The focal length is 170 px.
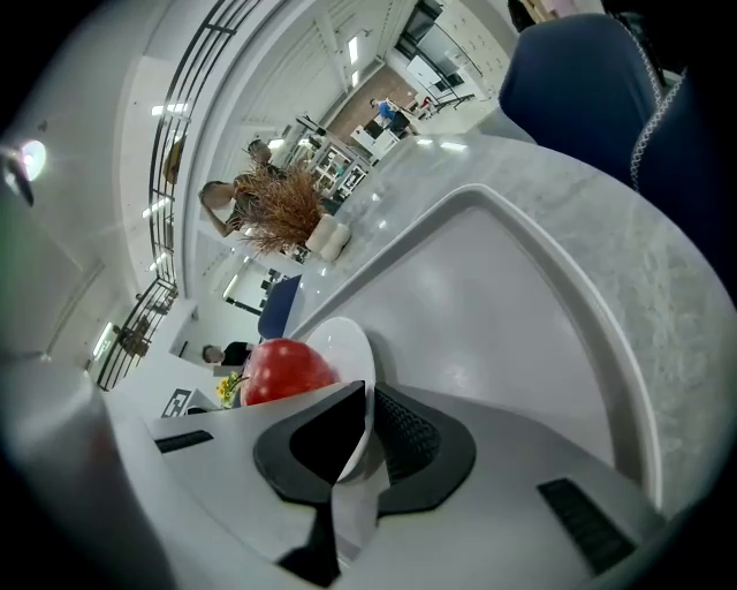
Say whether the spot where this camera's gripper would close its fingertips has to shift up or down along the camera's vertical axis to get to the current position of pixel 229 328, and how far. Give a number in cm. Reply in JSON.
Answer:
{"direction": "down", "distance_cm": 89.4}

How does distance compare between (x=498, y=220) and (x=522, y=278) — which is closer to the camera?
(x=522, y=278)

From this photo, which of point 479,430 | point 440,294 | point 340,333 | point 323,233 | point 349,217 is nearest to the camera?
point 479,430

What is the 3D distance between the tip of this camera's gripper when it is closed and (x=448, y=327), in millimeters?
67

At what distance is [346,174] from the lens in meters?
1.993

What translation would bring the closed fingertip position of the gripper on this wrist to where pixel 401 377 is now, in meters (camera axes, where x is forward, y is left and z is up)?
(0.014, -0.030, -0.005)

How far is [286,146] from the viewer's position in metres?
1.629

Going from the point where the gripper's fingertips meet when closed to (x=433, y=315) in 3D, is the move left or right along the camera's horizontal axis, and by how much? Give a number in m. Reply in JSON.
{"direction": "right", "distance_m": 0.053}

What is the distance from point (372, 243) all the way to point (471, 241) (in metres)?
0.191

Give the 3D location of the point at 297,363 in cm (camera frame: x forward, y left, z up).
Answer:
(14.5, 6.5, -5.9)

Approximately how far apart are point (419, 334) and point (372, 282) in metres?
0.093

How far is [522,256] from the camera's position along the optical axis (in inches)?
3.24

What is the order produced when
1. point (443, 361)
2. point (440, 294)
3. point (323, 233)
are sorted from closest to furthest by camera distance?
1. point (443, 361)
2. point (440, 294)
3. point (323, 233)

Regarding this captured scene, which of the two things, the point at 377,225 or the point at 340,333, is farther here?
the point at 377,225

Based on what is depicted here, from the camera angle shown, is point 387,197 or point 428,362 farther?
point 387,197

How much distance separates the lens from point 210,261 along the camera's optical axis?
331.9 cm

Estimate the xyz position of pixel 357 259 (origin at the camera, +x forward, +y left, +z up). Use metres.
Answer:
(0.307, 0.022, 0.068)

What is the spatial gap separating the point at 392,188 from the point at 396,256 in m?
0.249

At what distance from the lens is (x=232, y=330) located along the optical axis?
4.510 metres

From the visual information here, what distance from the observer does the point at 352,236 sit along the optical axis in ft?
1.265

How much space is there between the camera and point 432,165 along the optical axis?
24.4 centimetres

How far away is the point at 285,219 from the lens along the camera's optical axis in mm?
314

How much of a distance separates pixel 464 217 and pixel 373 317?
4.89 inches

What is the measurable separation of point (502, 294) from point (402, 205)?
0.752 feet

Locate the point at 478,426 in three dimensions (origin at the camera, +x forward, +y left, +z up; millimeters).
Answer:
(68, -55, -66)

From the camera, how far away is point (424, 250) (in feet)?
0.500

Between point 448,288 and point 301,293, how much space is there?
541mm
